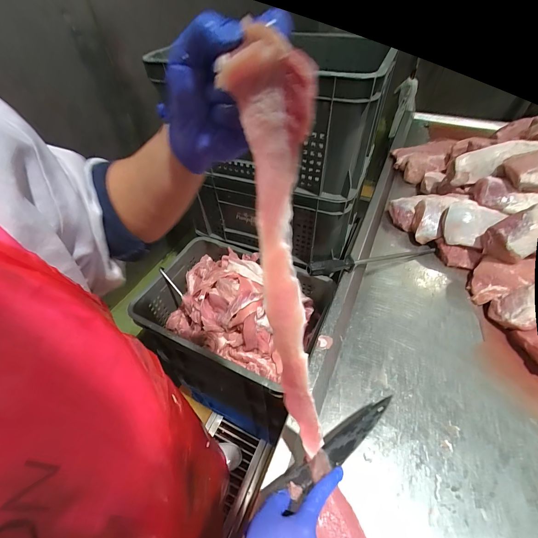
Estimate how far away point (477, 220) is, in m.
0.683
